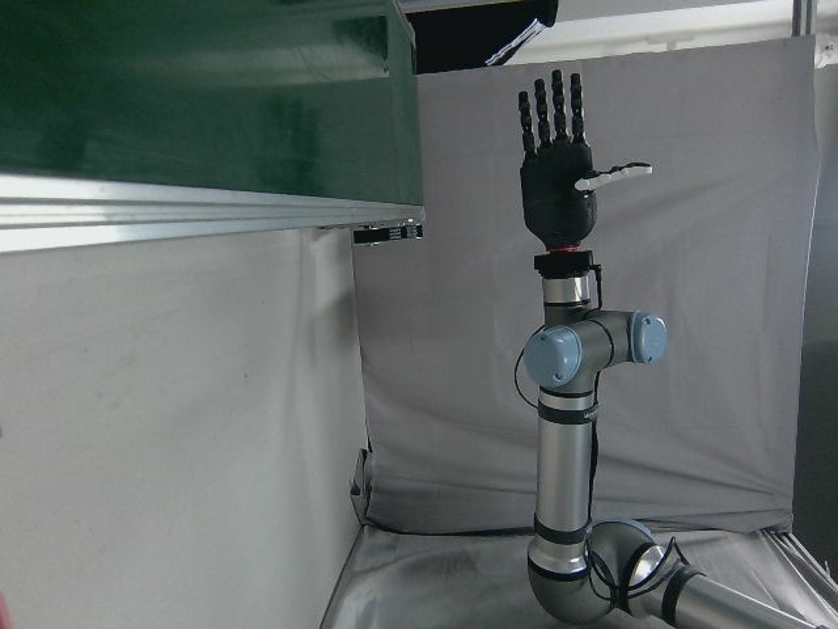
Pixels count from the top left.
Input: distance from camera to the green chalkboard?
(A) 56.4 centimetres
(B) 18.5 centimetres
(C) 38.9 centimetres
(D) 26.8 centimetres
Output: C
